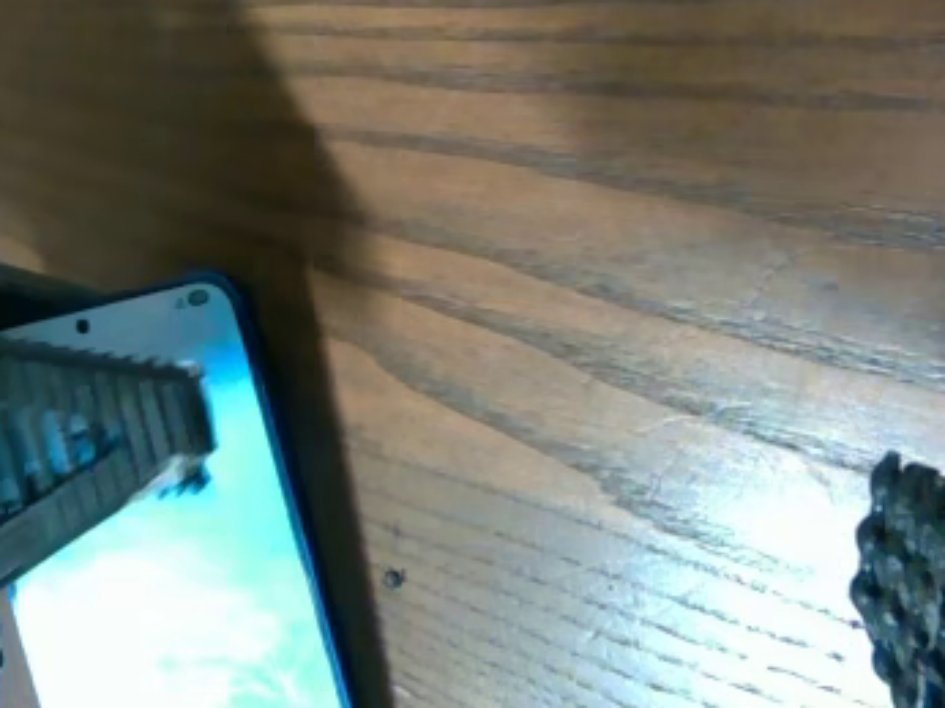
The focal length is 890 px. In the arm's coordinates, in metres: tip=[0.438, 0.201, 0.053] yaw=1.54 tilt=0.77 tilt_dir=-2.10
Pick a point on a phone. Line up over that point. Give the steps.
Phone: pixel (173, 621)
Spot straight below the gripper: (642, 457)
Error right in the picture ≈ -0.106 m
Error up in the picture ≈ -0.058 m
Picture right, in the arm's axes = (cos(yaw), sin(yaw)) = (cos(1.54), sin(1.54)) = (0.031, 1.000)
Picture up, in the arm's axes = (-sin(yaw), cos(yaw)) = (-1.000, 0.031)
Move = error right × picture right + error up × picture up = -0.106 × (0.031, 1.000) + (-0.058) × (-1.000, 0.031) = (0.055, -0.108) m
New position = tip + move = (0.438, 0.201) + (0.055, -0.108) = (0.493, 0.093) m
Distance to move = √(0.055² + (-0.108)²) = 0.121 m
Lined up before moving (within 0.02 m)? 0.121 ≥ 0.02, so no
